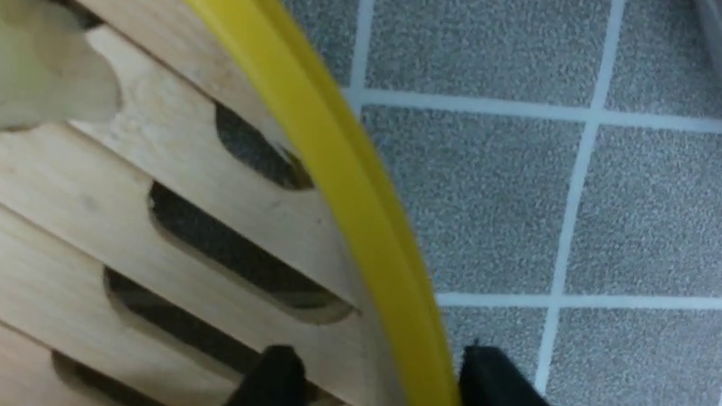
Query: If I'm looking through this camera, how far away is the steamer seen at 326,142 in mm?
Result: I'd say 76mm.
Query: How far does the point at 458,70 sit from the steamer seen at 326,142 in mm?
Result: It comes to 71mm.
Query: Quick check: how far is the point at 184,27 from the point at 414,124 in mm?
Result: 51mm
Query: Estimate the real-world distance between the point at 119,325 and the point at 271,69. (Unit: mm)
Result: Close to 56mm.
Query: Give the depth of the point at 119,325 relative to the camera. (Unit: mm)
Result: The point at 119,325 sits about 113mm away.
